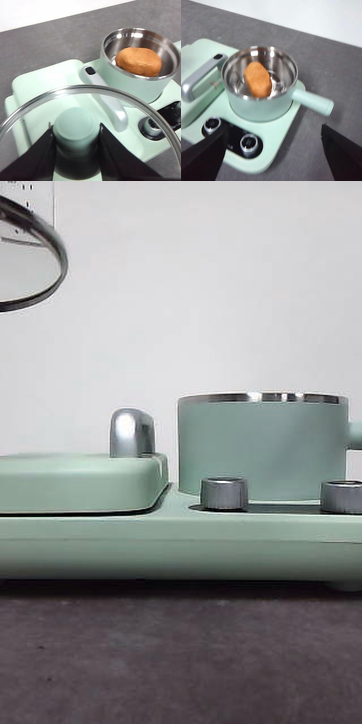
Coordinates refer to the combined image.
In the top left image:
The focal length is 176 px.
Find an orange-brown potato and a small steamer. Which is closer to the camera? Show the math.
Orange-brown potato: pixel (139, 61), depth ≈ 34.2 cm
Small steamer: pixel (140, 78), depth ≈ 31.0 cm
Comparison: 31.0 < 34.2
Closer to the camera: small steamer
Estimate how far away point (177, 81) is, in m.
0.50
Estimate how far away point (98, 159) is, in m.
0.10
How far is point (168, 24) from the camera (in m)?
0.69
